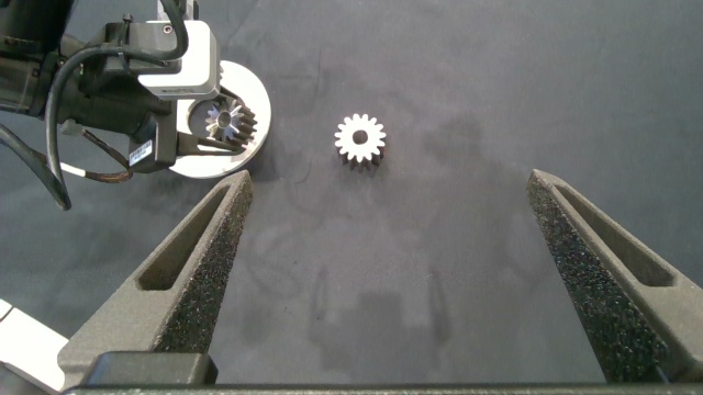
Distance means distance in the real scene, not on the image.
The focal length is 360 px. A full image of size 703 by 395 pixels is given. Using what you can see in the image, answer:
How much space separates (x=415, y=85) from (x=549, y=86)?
5.67 inches

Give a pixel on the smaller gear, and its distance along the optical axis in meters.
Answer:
(359,139), 0.361 meters

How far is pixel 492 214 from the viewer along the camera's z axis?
0.354 metres

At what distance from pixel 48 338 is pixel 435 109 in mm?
454

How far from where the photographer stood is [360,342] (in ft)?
1.091

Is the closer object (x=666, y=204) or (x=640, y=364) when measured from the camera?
(x=640, y=364)

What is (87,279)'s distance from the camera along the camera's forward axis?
36.0 cm

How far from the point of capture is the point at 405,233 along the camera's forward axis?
1.160ft

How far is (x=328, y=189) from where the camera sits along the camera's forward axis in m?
0.368

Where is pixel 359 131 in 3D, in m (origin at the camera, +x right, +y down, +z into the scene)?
(0.003, -0.066, 0.350)

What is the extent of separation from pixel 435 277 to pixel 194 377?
11.96 inches

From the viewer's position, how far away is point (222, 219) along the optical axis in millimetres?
98

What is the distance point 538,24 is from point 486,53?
2.82 inches

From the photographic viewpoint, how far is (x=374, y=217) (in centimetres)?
35.9

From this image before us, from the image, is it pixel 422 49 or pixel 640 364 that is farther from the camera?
pixel 422 49

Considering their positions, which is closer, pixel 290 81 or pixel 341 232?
pixel 341 232

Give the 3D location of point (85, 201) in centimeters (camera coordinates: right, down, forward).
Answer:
(-29.2, 0.4, 38.0)

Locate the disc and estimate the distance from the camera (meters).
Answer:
(252, 89), 0.389 meters

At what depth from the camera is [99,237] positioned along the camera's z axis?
0.370 metres
